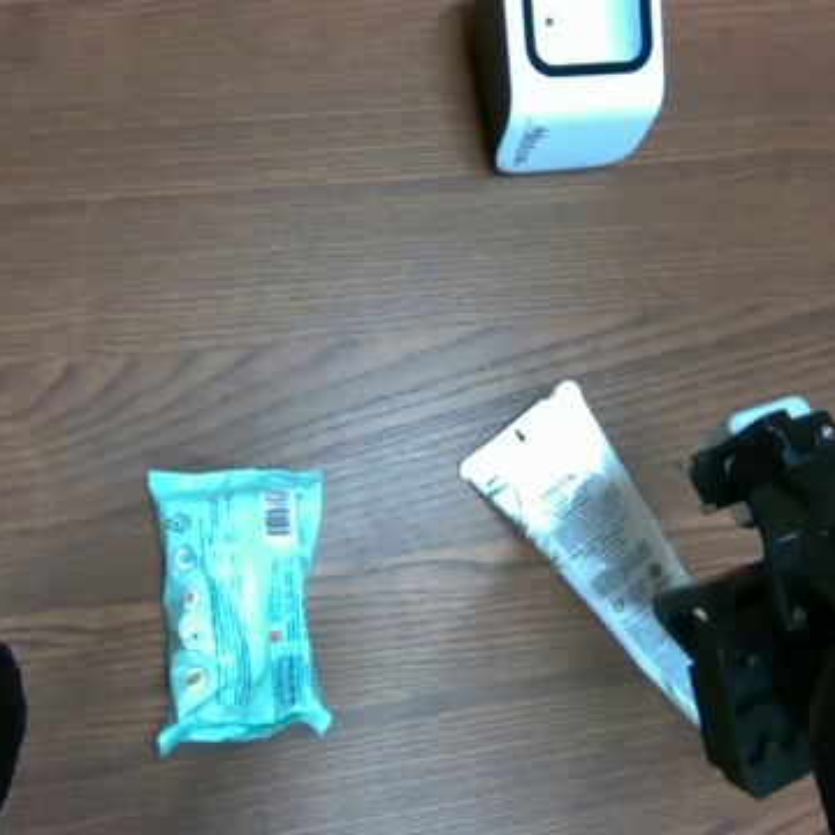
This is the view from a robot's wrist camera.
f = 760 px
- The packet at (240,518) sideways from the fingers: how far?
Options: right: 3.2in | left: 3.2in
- left: 3.2in
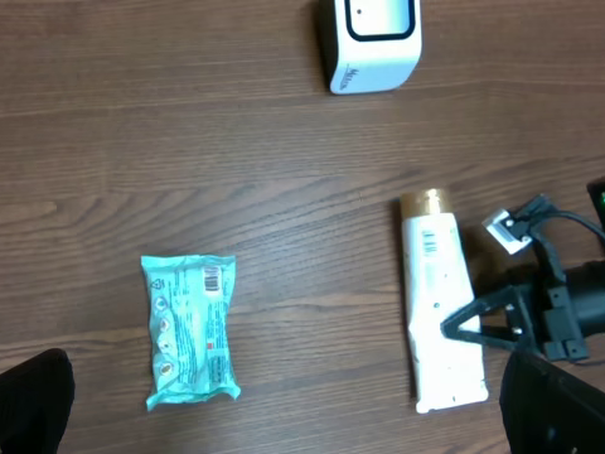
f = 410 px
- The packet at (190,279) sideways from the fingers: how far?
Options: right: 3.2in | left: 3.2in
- left: 3.2in
